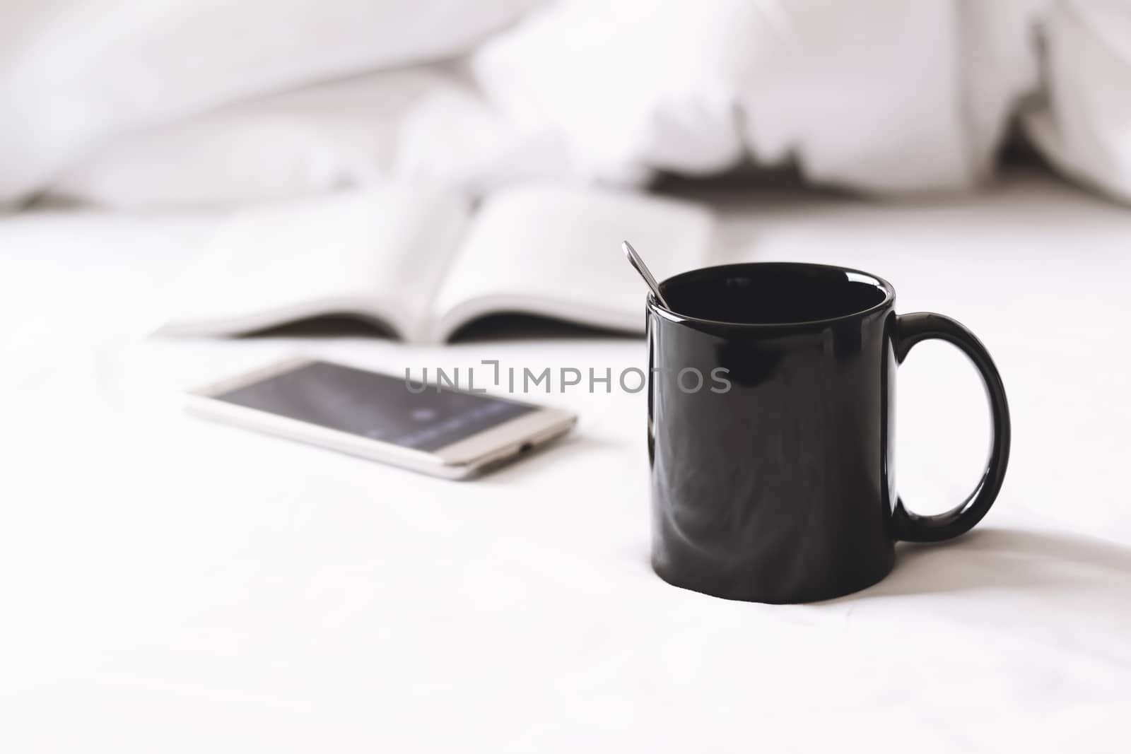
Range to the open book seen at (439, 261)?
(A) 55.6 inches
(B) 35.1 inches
B
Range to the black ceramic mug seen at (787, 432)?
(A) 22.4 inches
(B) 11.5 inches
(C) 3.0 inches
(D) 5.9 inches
A
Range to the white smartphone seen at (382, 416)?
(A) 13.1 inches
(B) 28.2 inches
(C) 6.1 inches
B
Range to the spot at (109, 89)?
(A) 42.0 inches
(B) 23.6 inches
A
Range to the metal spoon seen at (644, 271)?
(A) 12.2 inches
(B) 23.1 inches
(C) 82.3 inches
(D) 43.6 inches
B
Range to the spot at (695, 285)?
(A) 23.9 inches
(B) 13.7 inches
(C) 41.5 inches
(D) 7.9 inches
A
